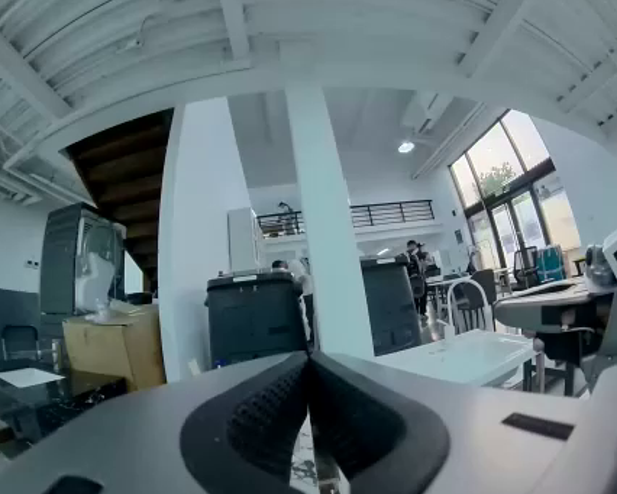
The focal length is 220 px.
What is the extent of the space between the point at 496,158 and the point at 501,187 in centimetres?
74.9

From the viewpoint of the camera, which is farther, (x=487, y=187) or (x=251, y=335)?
(x=487, y=187)

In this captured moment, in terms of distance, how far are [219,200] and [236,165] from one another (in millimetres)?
1311

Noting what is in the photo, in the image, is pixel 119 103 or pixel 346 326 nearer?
pixel 346 326

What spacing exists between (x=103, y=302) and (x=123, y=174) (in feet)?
4.513

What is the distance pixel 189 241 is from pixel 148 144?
1.251 metres

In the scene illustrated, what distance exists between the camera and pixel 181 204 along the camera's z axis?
1304 millimetres

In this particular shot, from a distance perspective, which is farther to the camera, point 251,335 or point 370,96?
point 370,96

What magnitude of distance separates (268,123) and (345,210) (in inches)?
180.16

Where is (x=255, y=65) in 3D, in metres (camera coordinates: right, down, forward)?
(-0.364, -1.266, 1.236)

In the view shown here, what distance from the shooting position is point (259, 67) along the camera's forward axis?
1.238 m

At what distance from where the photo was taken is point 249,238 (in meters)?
2.365

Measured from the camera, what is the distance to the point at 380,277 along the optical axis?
50.94 inches

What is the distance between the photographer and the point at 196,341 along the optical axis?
1.251 metres

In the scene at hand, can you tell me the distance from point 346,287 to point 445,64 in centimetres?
210.4

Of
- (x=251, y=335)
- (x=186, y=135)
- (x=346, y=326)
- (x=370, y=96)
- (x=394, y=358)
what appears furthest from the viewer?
(x=370, y=96)

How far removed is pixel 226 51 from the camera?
120.0 cm

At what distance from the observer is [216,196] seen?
2.059m

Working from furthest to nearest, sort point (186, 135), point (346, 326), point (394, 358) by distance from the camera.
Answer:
point (186, 135) → point (394, 358) → point (346, 326)

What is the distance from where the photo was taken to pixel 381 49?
1329 millimetres

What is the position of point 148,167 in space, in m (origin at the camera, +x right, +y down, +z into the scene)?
(-1.634, -0.813, 1.855)

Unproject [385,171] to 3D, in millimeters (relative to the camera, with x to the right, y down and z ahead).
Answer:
(2358, -2283, 6236)

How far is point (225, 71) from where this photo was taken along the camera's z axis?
1207 millimetres
